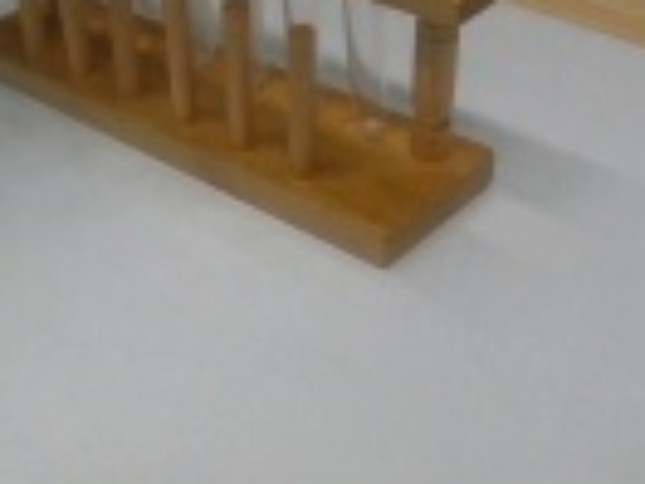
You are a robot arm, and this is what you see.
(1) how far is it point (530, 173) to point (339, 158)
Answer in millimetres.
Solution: 73 mm
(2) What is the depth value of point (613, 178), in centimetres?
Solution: 41.2 cm
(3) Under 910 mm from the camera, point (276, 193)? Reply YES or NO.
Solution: YES
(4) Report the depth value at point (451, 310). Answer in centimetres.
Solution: 35.2 cm
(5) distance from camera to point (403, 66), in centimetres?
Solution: 44.0 cm
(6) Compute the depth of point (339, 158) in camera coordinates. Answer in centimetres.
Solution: 39.4 cm
